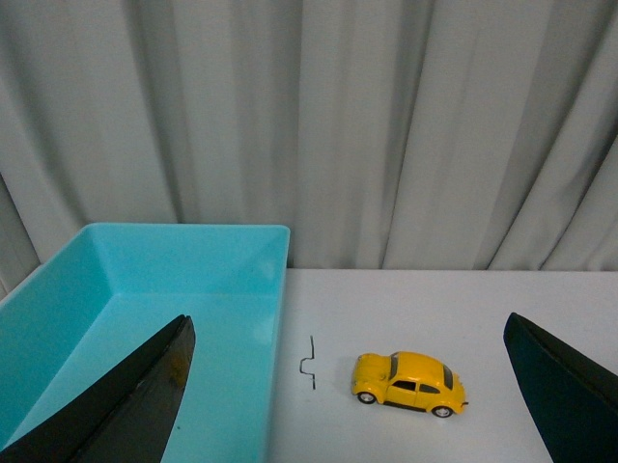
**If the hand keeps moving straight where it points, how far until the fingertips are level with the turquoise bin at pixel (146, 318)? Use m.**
0.271 m along the approach axis.

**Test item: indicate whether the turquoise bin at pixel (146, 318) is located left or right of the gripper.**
Left, that's it.

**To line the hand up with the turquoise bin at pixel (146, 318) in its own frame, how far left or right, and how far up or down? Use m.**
Shift 0.202 m to the left and 0.244 m down.

